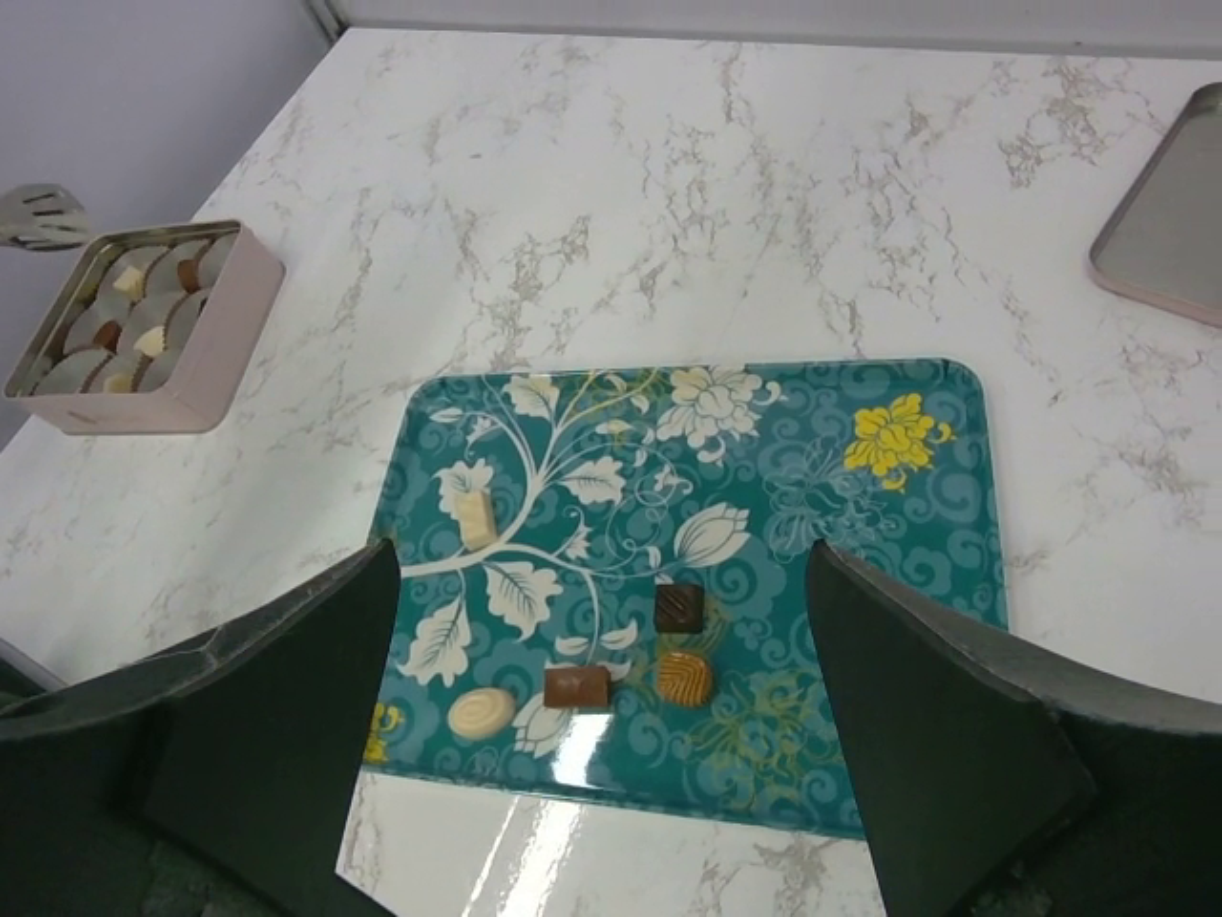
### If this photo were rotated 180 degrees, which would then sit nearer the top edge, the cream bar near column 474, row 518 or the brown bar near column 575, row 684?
the brown bar

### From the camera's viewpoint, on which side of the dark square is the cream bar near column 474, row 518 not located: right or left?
right

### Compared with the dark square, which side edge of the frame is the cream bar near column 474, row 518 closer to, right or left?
left

